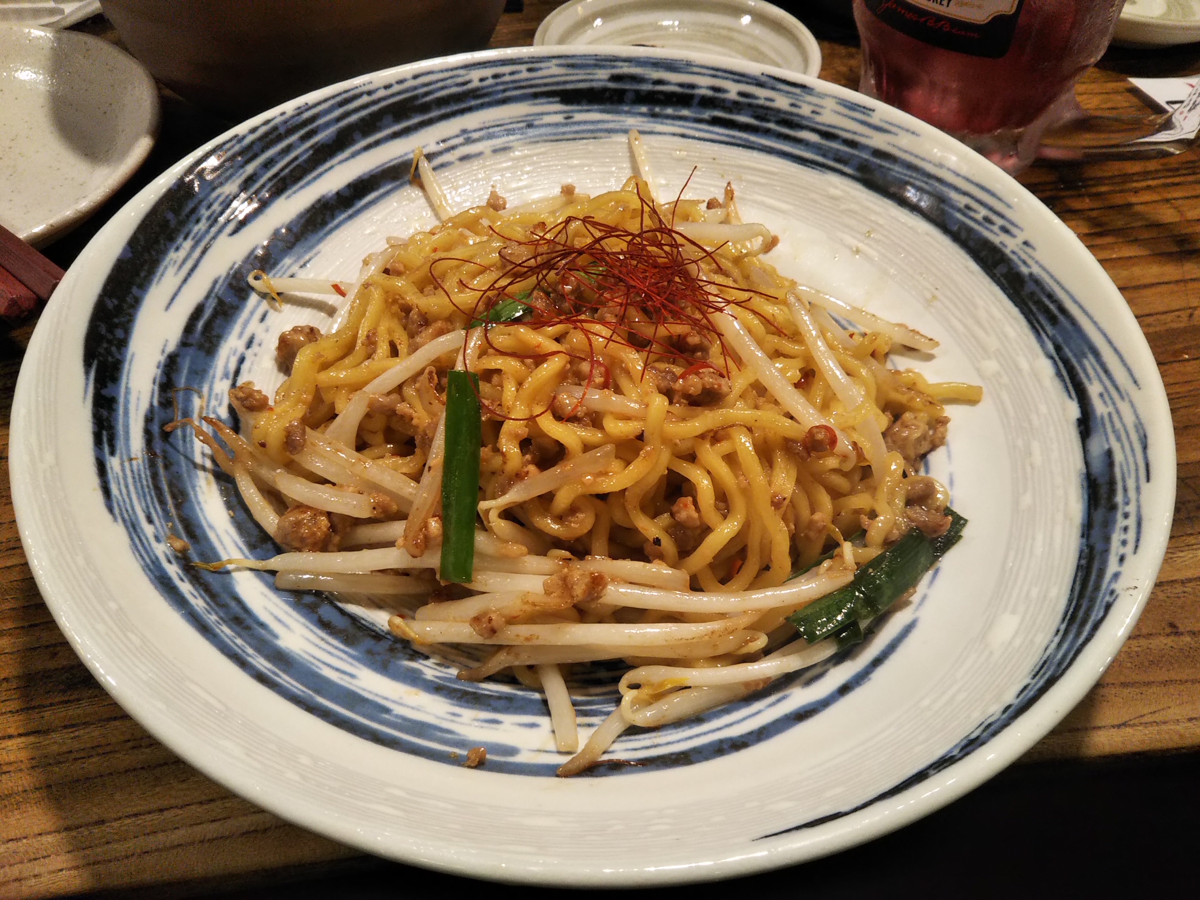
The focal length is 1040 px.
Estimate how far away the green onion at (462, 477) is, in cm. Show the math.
Endpoints: (466, 371), (456, 582)
True size ≈ 4.7 cm
Apparent size = √((466 - 456)² + (582 - 371)²) = 211 px
Distance from the camera = focal length × true size / apparent size = 1040 × 4.7 / 211 = 23.2 cm
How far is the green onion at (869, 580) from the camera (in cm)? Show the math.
Endpoints: (803, 636), (965, 523)
True size ≈ 4.5 cm
Apparent size = √((965 - 803)² + (636 - 523)²) = 198 px
Distance from the camera = focal length × true size / apparent size = 1040 × 4.5 / 198 = 23.6 cm
